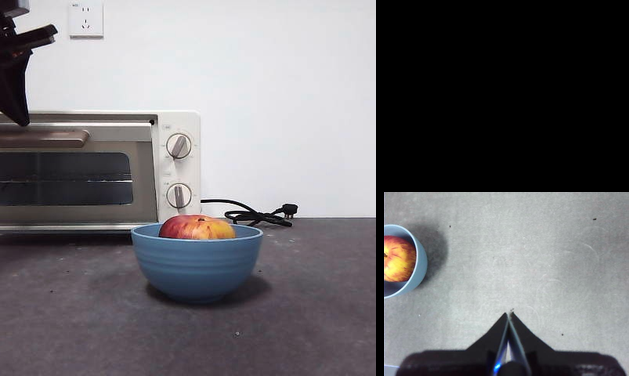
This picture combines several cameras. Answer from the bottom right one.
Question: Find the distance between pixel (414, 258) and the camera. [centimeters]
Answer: 28.2 centimeters

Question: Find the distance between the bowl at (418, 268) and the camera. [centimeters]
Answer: 26.7 centimeters

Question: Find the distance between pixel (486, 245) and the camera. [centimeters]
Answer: 30.2 centimeters

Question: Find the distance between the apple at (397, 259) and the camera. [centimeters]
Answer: 26.3 centimeters

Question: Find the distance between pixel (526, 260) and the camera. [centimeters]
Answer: 28.5 centimeters

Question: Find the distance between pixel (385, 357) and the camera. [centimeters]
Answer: 31.3 centimeters

